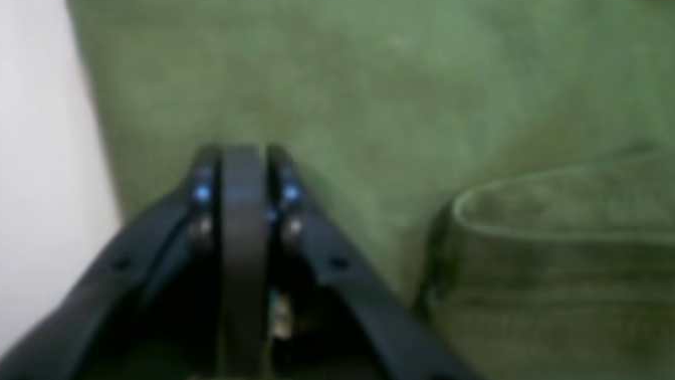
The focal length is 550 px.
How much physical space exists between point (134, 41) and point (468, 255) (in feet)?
0.330

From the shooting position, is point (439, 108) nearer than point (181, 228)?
No

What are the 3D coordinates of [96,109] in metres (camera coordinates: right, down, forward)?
(-0.063, -0.021, 0.135)

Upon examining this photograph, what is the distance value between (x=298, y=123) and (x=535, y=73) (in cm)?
6.4

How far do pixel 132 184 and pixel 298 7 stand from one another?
64mm

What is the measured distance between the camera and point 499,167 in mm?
152

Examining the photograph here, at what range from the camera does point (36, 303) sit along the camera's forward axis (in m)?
0.133

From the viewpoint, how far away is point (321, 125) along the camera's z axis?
0.144 m

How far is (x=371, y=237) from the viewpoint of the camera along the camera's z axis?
0.141 metres

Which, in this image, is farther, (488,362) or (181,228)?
(488,362)

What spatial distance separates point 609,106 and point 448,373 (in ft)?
0.387

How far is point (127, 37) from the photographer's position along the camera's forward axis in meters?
0.136

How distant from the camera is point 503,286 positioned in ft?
0.469

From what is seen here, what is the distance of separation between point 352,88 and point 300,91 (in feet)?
0.044

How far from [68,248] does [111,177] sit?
0.074ft

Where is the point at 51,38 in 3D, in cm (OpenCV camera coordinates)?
(-7.6, -4.1, 13.7)

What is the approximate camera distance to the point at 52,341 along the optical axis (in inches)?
2.47

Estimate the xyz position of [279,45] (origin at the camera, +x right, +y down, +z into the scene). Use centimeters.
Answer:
(-1.6, -3.8, 14.4)

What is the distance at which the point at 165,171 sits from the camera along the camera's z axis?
135mm

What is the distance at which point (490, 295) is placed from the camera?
0.143 metres

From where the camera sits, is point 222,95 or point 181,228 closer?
point 181,228
